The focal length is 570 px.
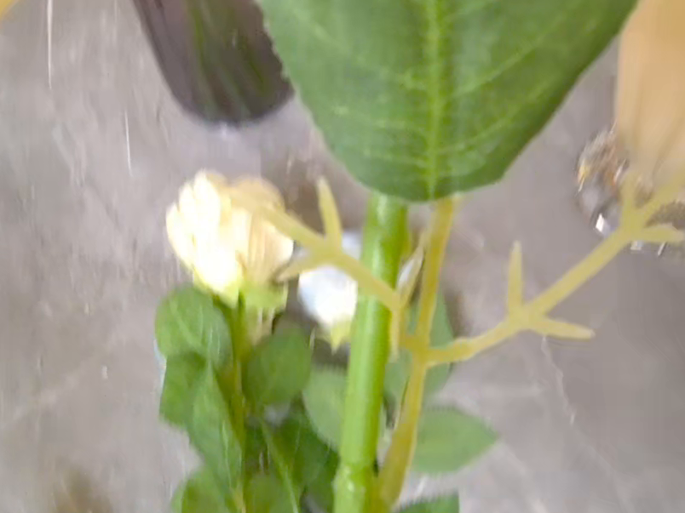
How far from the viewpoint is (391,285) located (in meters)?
0.08

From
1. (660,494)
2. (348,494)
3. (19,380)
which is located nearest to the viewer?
(348,494)

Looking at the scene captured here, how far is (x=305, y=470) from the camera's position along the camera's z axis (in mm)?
303

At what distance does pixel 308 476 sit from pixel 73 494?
0.15 meters

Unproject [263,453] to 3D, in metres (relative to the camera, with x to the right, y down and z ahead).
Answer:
(-0.041, 0.095, 0.292)

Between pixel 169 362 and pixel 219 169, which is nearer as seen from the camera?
pixel 169 362

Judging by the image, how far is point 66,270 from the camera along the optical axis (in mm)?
406

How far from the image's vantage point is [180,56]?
382mm

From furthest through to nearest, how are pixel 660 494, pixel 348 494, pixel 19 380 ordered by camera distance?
pixel 19 380, pixel 660 494, pixel 348 494

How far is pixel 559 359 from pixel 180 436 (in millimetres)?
224

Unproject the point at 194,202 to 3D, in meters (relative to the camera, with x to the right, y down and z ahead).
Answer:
(-0.080, -0.027, 0.310)

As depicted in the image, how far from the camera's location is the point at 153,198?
0.42 metres

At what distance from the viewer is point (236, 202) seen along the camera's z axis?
0.30 m

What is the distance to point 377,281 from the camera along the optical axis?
81mm

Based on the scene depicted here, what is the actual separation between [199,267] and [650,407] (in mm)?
247

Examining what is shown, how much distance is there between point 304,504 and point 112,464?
0.13 meters

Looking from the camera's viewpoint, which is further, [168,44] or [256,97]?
[256,97]

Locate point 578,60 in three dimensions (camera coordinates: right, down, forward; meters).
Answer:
(0.025, -0.019, 0.062)

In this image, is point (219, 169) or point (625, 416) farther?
point (219, 169)

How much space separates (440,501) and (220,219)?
0.591 feet

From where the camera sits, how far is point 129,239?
40.8cm

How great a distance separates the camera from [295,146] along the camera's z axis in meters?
0.42

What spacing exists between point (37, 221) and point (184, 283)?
0.453 ft
